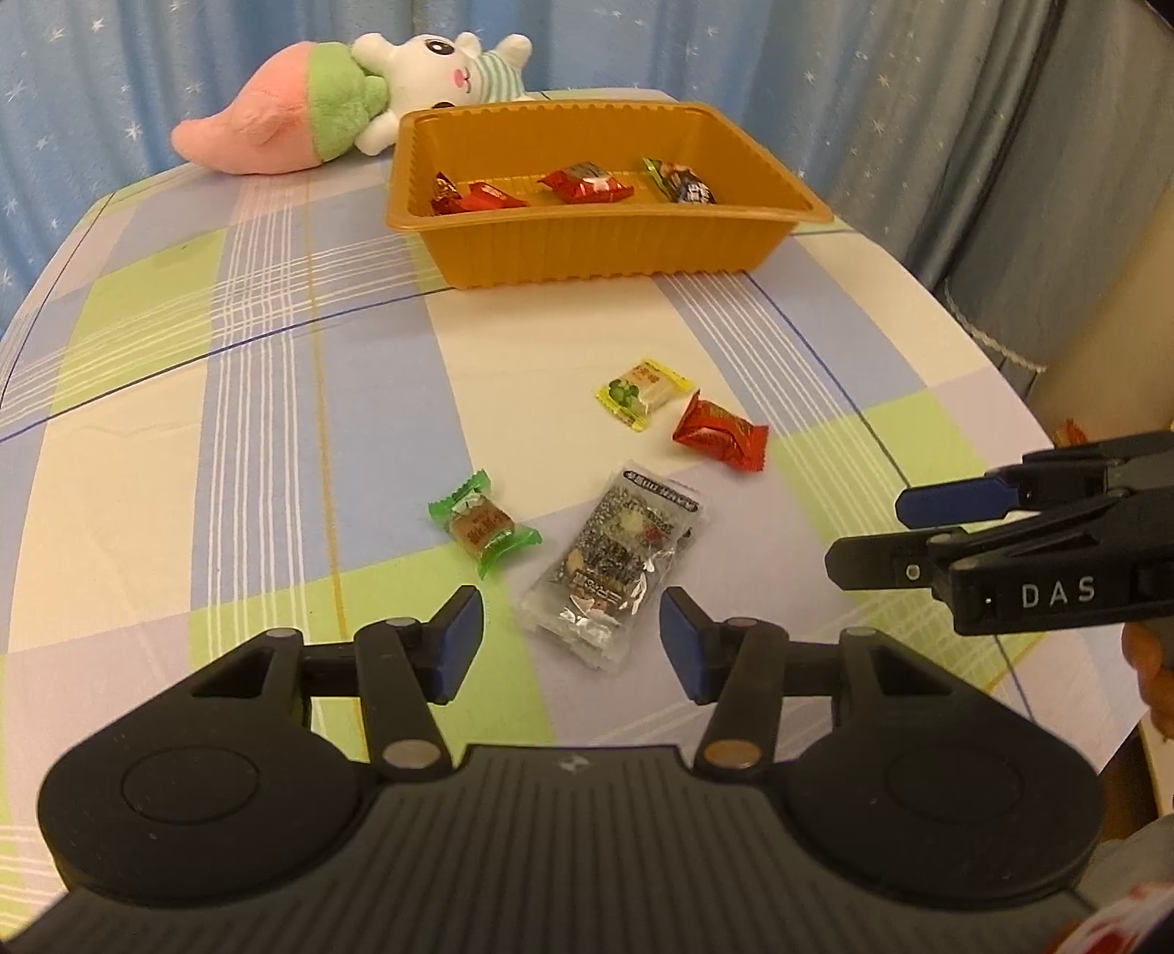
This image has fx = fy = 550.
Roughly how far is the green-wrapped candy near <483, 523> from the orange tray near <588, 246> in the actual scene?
about 18.1 cm
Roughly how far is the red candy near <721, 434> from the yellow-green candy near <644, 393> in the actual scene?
about 4.5 cm
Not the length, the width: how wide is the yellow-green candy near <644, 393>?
about 2.6 cm
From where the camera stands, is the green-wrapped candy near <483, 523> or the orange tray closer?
the green-wrapped candy
